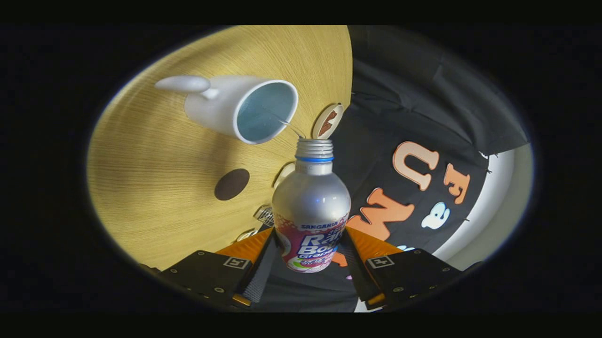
How far does the camera sit from the bottle located at <311, 206>? Tell me briefly.
The depth is 9.8 cm.
Depth comparison between the spot at pixel <306, 161> and the spot at pixel <410, 182>: which is farther? Tell me briefly.
Probably the spot at pixel <410, 182>.
Please report the distance between the lens and the spot at pixel <184, 141>. Tell me briefly.
Its depth is about 13.0 cm.
I want to know how far the spot at pixel <347, 157> is from the camera. Tell me briefly.
68.2 cm or so.
What's the z-distance of the spot at pixel <407, 114> from the camera? Tell me briefly.
62.0 cm.
How far from the camera would you say the spot at pixel <380, 181> is? Tell me briefly.
The spot at pixel <380, 181> sits about 65.4 cm away.
Please compute the straight-line distance between the bottle located at <311, 206> and the spot at pixel <423, 117>. Tell me briefly.
88.5 cm or so.
depth from camera for the spot at pixel <423, 117>
Tell me briefly.
Depth: 57.9 cm.
